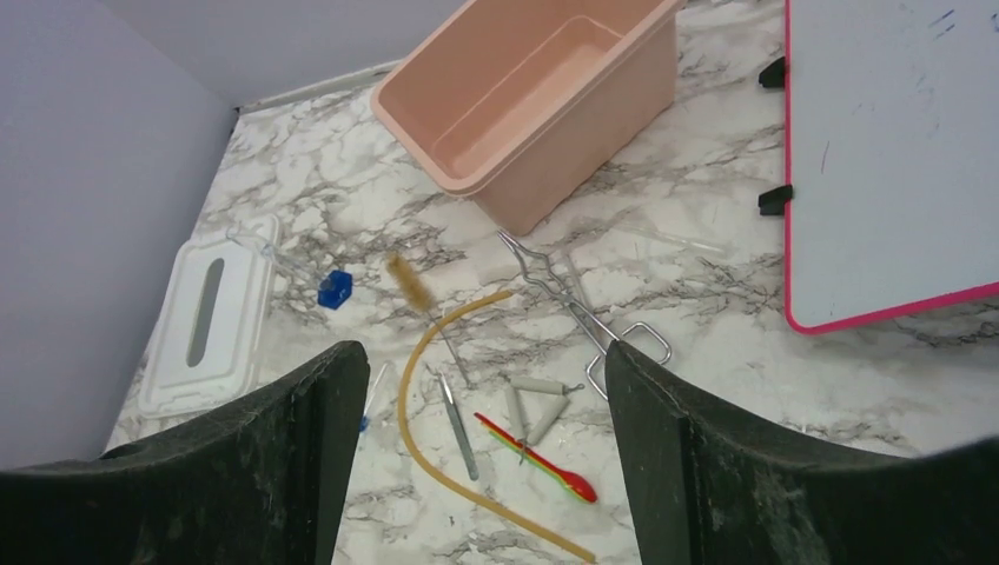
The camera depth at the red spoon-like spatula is 47.9 centimeters.
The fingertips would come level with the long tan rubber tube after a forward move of 19.0 centimeters.
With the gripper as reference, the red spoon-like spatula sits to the right.
